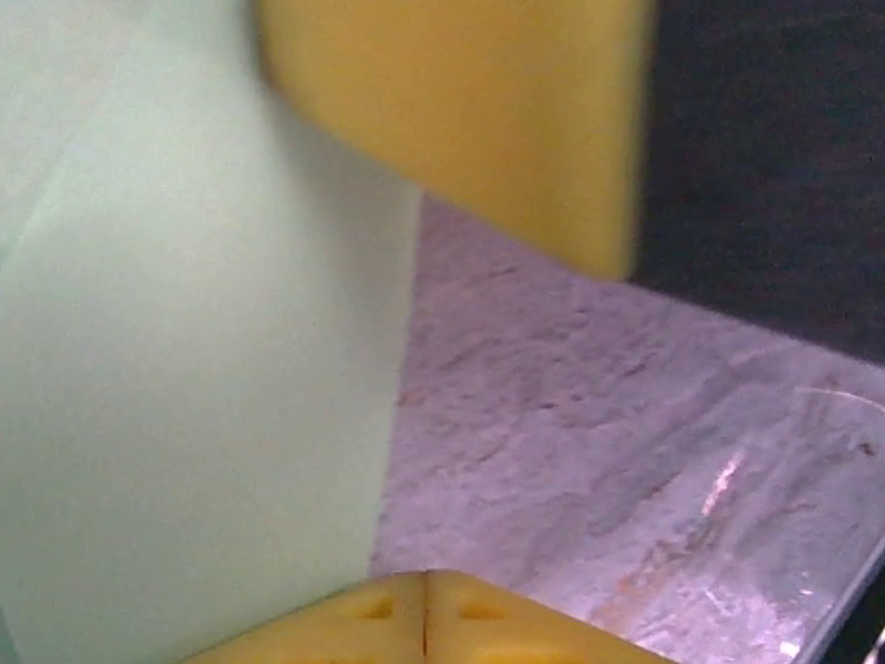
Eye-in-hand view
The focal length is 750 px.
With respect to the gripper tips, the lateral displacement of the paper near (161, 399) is 1 in to the left.
